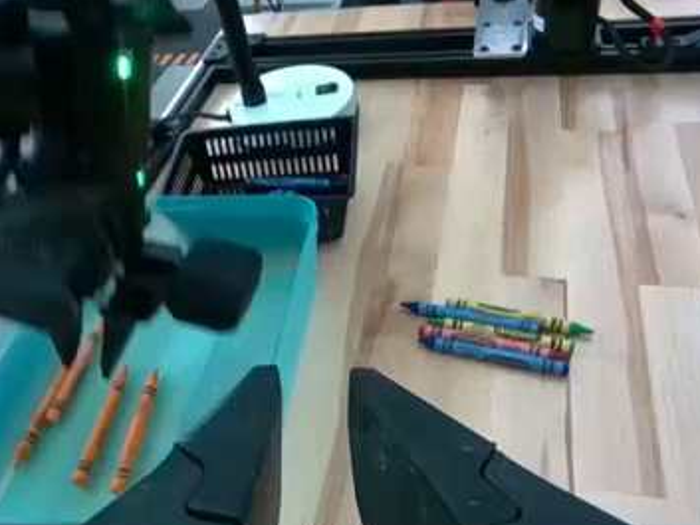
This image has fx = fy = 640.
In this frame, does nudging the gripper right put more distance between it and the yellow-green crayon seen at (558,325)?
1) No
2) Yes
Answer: 1
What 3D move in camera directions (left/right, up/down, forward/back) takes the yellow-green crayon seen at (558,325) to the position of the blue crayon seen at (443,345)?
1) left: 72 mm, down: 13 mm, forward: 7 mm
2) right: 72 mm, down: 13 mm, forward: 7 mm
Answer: 1
